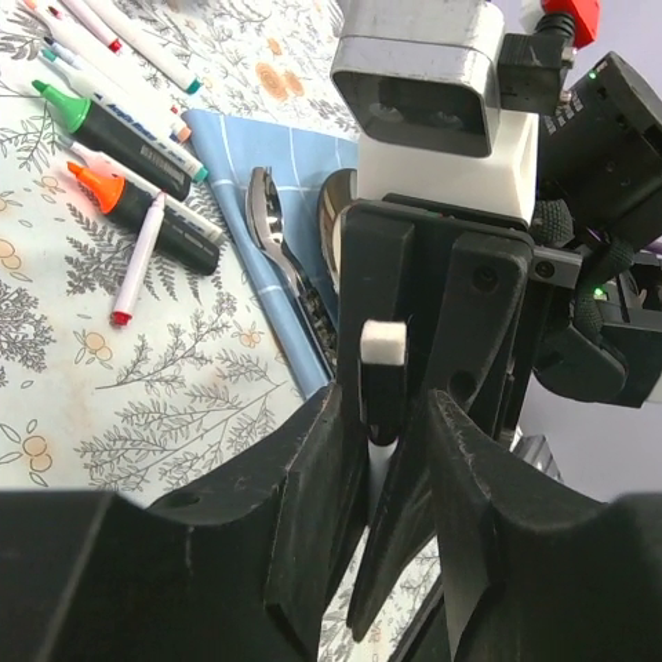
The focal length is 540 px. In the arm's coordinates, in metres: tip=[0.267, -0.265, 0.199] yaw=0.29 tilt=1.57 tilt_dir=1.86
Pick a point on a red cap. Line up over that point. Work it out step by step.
Red cap: at (586, 24)
Spot straight below the gripper: (382, 401)
Error right in the image ≈ -0.025 m (measured parallel to the ground, though from here the point appears right of the landing spot)
Error up in the image ≈ 0.073 m
Image right, in the arm's axes = (cos(yaw), sin(yaw)) = (cos(0.29), sin(0.29)) = (0.958, 0.286)
Image up, in the arm's axes = (-sin(yaw), cos(yaw)) = (-0.286, 0.958)
Move = error right × image right + error up × image up = -0.025 × (0.958, 0.286) + 0.073 × (-0.286, 0.958) = (-0.045, 0.063) m
New position = tip + move = (0.267, -0.265) + (-0.045, 0.063) = (0.222, -0.202) m
Length of the move = √((-0.045)² + 0.063²) = 0.077 m
Lined up before the move (within 0.02 m)? 0.077 ≥ 0.02, so no
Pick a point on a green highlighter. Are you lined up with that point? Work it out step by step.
Green highlighter: at (93, 127)
Spot straight below the gripper: (382, 401)
Error right in the image ≈ -0.073 m
Error up in the image ≈ 0.201 m
Image right, in the arm's axes = (cos(yaw), sin(yaw)) = (cos(0.29), sin(0.29)) = (0.958, 0.286)
Image up, in the arm's axes = (-sin(yaw), cos(yaw)) = (-0.286, 0.958)
Move = error right × image right + error up × image up = -0.073 × (0.958, 0.286) + 0.201 × (-0.286, 0.958) = (-0.127, 0.172) m
New position = tip + move = (0.267, -0.265) + (-0.127, 0.172) = (0.140, -0.093) m
Length of the move = √((-0.127)² + 0.172²) = 0.214 m
Lined up (within 0.02 m)? 0.214 ≥ 0.02, so no
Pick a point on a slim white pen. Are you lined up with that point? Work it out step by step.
Slim white pen: at (130, 288)
Spot straight below the gripper: (382, 401)
Error right in the image ≈ -0.015 m
Error up in the image ≈ 0.125 m
Image right, in the arm's axes = (cos(yaw), sin(yaw)) = (cos(0.29), sin(0.29)) = (0.958, 0.286)
Image up, in the arm's axes = (-sin(yaw), cos(yaw)) = (-0.286, 0.958)
Move = error right × image right + error up × image up = -0.015 × (0.958, 0.286) + 0.125 × (-0.286, 0.958) = (-0.050, 0.115) m
New position = tip + move = (0.267, -0.265) + (-0.050, 0.115) = (0.217, -0.150) m
Length of the move = √((-0.050)² + 0.115²) = 0.125 m
Lined up (within 0.02 m)? 0.125 ≥ 0.02, so no
